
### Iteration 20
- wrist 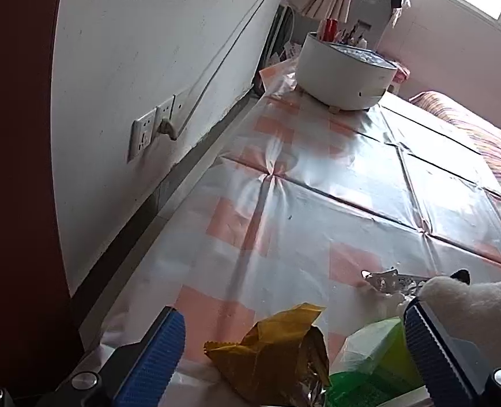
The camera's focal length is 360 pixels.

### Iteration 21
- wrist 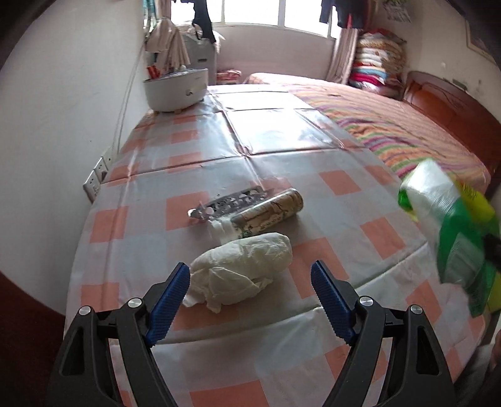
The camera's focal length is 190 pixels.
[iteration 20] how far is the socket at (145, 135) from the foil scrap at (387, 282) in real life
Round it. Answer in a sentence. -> I'd say 22 inches.
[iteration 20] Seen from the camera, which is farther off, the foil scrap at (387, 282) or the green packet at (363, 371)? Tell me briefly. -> the foil scrap
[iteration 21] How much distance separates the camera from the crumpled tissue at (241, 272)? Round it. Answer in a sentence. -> The camera is 6 inches from the crumpled tissue at (241, 272).
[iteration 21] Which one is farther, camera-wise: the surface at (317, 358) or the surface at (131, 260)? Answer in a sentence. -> The surface at (131, 260) is the more distant one.
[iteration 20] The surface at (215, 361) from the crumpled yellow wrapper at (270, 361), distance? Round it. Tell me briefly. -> Best guess: 2 inches.
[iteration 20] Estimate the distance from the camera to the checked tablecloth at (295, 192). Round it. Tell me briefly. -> 15 inches from the camera.
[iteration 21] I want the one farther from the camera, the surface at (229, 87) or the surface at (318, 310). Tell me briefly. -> The surface at (229, 87), I'd say.
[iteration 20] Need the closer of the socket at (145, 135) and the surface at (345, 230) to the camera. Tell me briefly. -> the surface at (345, 230)
